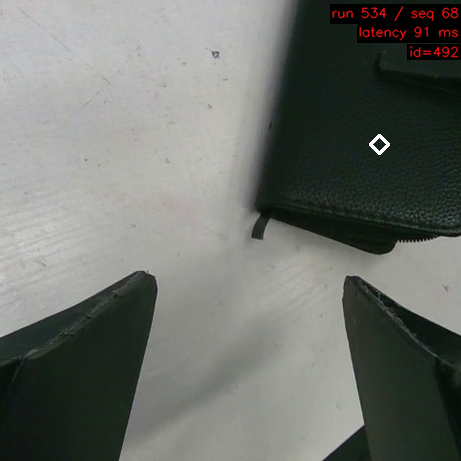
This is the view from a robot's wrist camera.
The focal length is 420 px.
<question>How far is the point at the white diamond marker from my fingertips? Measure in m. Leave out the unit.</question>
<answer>0.10</answer>
